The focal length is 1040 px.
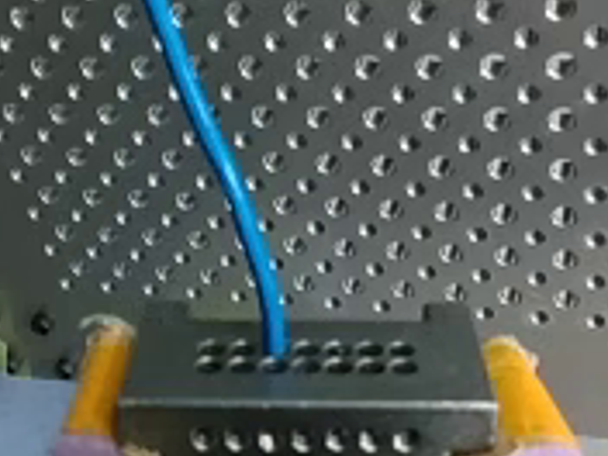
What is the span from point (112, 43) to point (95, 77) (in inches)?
0.63

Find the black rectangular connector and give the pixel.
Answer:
(302, 405)

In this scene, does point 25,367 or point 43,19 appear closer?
point 43,19

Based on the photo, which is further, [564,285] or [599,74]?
[564,285]

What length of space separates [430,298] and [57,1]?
0.566ft

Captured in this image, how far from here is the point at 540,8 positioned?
300 mm

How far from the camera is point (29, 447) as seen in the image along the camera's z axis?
0.620 metres

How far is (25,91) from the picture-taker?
377mm

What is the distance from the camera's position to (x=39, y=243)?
430 mm

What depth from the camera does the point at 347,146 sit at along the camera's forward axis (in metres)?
0.355

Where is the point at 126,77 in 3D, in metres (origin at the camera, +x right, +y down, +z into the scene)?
(-0.061, -0.052, 0.357)

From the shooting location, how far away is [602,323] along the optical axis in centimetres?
38.0

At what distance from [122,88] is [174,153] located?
0.033 m

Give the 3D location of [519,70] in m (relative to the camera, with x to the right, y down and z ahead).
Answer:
(0.066, -0.048, 0.316)

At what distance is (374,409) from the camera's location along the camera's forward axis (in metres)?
0.114

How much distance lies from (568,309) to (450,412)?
0.905 ft

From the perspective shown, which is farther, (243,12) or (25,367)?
(25,367)

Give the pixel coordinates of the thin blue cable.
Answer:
(191, 98)

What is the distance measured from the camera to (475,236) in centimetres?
37.0
